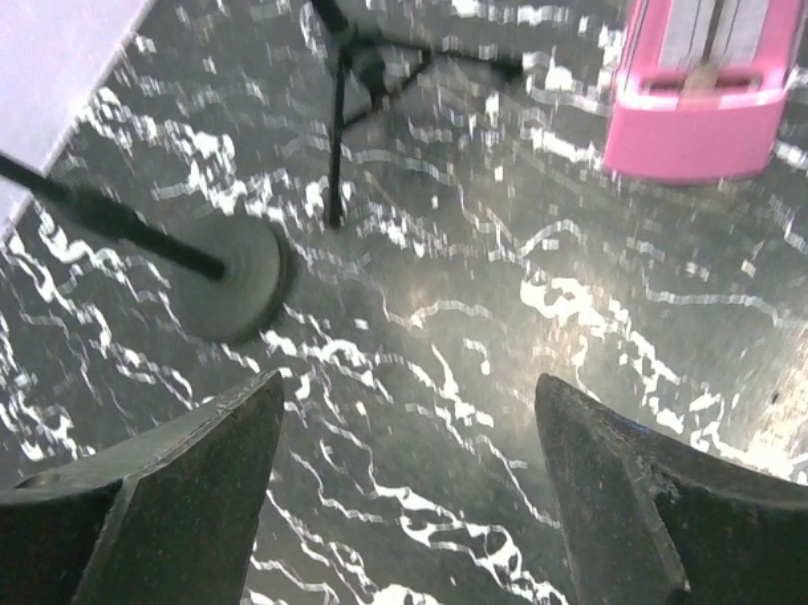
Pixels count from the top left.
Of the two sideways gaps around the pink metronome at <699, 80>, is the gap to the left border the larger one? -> Yes
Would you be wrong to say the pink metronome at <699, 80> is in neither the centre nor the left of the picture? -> No
